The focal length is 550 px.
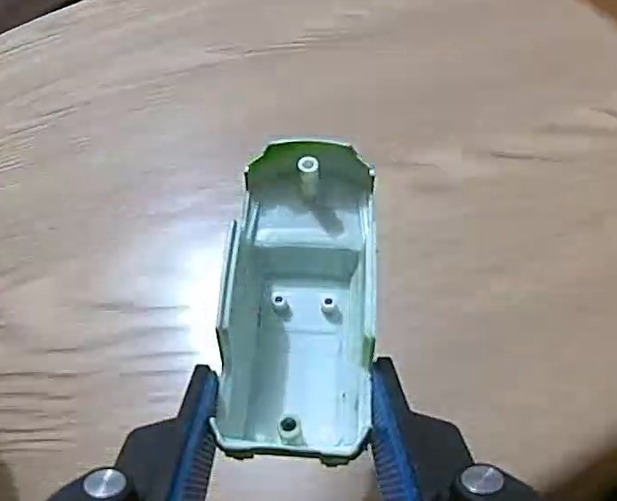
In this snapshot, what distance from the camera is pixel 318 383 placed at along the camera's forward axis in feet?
0.37

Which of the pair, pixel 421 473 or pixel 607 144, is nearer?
pixel 421 473

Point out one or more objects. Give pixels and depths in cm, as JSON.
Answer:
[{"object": "pale green plastic shell", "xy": [300, 307], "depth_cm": 12.2}, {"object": "table", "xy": [558, 198], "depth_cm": 23.8}]

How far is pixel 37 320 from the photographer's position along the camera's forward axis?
0.754 ft

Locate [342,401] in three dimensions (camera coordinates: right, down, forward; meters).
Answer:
(0.007, 0.032, 0.111)

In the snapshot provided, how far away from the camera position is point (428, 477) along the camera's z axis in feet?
0.27

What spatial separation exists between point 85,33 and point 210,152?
0.786 feet

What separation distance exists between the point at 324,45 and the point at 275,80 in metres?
0.05

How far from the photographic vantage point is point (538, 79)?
0.30 meters

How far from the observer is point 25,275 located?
24.9 centimetres

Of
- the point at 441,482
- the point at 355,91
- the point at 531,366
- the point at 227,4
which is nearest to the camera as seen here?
the point at 441,482

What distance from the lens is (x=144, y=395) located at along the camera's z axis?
0.658ft

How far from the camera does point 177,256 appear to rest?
0.24 metres

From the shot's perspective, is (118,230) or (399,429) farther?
(118,230)

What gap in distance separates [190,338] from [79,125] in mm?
191

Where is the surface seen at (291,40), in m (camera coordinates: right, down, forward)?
(-0.011, -0.144, 0.356)

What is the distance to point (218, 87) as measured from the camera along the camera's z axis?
328mm

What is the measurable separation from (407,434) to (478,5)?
1.186ft
